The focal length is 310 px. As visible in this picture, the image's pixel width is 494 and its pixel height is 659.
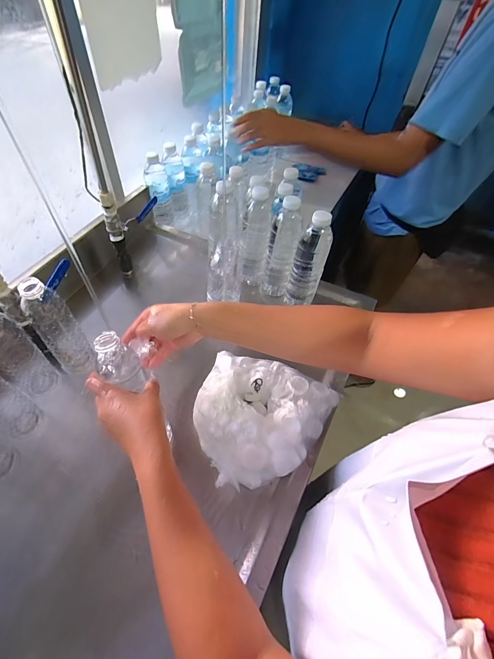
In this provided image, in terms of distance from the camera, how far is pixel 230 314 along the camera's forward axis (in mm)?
412

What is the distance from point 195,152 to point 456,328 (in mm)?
782

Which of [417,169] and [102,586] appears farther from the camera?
[417,169]

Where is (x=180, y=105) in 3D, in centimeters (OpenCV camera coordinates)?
(-18.8, -59.3, 84.0)

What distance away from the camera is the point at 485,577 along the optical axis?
0.189 meters

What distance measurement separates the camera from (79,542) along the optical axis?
42.7cm

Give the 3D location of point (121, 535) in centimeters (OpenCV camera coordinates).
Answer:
(-19.1, 30.8, 43.8)

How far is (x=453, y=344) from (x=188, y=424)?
39.9 centimetres

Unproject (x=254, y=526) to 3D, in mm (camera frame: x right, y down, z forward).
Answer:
(6, 287, 447)

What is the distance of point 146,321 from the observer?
0.414m

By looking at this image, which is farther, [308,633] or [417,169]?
[417,169]

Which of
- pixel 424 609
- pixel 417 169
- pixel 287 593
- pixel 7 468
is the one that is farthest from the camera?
pixel 417 169

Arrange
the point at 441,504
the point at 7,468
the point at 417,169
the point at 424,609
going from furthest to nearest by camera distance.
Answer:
1. the point at 417,169
2. the point at 7,468
3. the point at 441,504
4. the point at 424,609

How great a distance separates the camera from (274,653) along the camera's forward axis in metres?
0.245

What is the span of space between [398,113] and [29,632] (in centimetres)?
162.3

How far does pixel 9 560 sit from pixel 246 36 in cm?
148.8

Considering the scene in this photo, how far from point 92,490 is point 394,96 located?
1.441m

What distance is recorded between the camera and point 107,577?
1.327 ft

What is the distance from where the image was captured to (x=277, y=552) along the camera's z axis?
0.427 m

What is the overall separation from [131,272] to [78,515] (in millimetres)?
500

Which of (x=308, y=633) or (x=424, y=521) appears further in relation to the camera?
(x=308, y=633)

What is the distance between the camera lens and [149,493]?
0.989 feet

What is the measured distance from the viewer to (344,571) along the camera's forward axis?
0.260 metres
